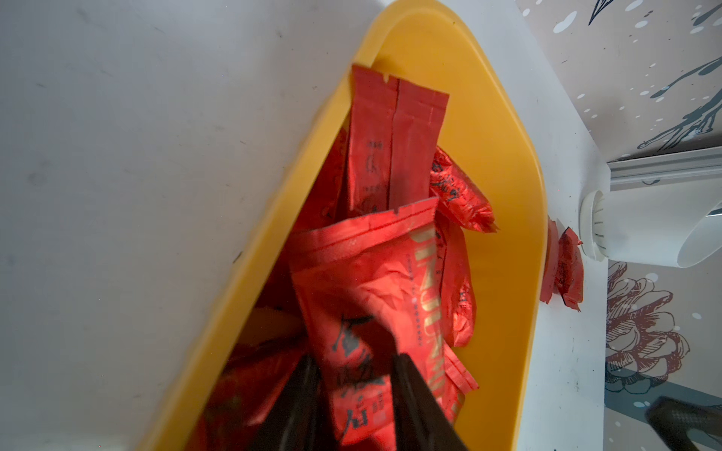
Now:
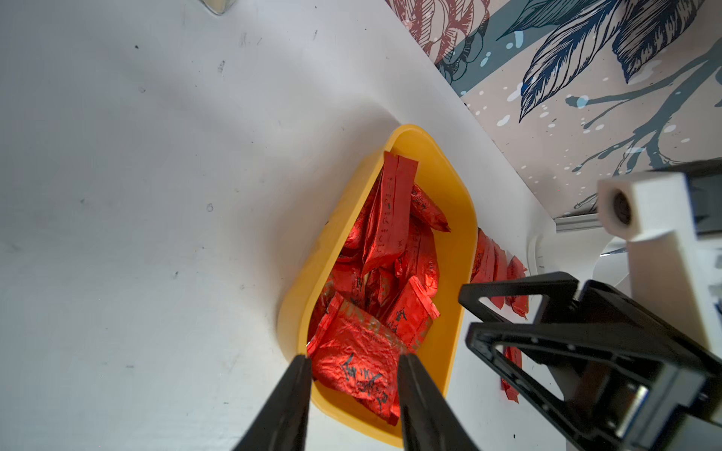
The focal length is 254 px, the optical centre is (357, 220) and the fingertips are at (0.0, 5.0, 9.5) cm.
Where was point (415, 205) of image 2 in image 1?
[437, 192]
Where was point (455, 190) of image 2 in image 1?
[509, 147]
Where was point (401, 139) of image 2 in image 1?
[400, 37]
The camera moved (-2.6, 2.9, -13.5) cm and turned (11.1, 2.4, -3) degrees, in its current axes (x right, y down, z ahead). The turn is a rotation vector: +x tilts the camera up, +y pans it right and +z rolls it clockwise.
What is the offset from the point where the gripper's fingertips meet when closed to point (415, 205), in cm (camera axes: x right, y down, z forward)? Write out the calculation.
In image 1: (437, 192)
Lens distortion: small
Without the rotation = (437, 192) rotated by (-11.1, -2.4, 3) degrees = (425, 245)
Shift in y = 245 - 205 = 40 px
Pixels from centre = 245 - 220 = 25 px
Depth = (focal length × move down - pixels from centre × move ahead) / shift = (254 × 2.9 - 25 × (-13.5)) / 40 = (736.6 - (-337.5)) / 40 = 1074.1 / 40 = 26.9 cm
Right of the camera = (x - centre x) × depth / focal length = (415 - 357) × 26.9 / 254 = 6.1 cm
Down from the camera = (y - centre y) × depth / focal length = (205 - 220) × 26.9 / 254 = -1.6 cm
From the fingertips = (right, down, depth) - fingertips = (6.1, -1.6, 26.9) - (0.0, 5.0, 9.5) = (6.1, -6.6, 17.4) cm
Is that point where the fingertips would close? no
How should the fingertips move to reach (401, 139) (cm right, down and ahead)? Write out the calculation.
In image 1: (400, 37)
Lens distortion: small
Without the rotation = (400, 37) rotated by (-11.1, -2.4, 3) degrees = (392, 106)
Shift in y = 106 - 139 = -33 px
Pixels from centre = 106 - 220 = -114 px
Depth = (focal length × move down - pixels from centre × move ahead) / shift = (254 × 2.9 - (-114) × (-13.5)) / (-33) = (736.6 - 1539) / (-33) = -802.4 / (-33) = 24.3 cm
Right of the camera ≈ 4.2 cm
Down from the camera ≈ -7.3 cm
From the fingertips = (right, down, depth) - fingertips = (4.2, -7.3, 24.3) - (0.0, 5.0, 9.5) = (4.2, -12.3, 14.8) cm
Is that point where the fingertips would close? no
